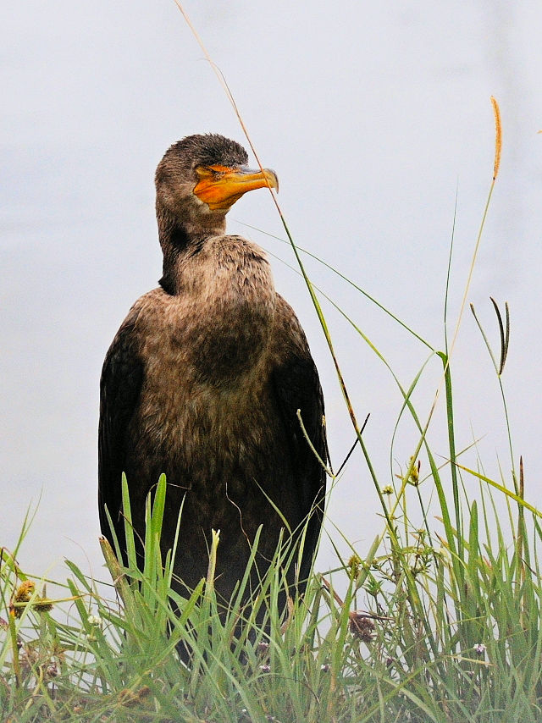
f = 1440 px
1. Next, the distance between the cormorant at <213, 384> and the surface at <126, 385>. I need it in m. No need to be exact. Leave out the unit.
0.1
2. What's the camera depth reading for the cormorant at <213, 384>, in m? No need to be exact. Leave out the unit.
1.4
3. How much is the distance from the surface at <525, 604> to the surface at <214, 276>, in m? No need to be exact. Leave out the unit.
0.4
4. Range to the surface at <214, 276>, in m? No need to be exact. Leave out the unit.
1.4
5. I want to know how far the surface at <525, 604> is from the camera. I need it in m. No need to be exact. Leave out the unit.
1.3
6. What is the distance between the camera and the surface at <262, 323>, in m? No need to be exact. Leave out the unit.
1.4
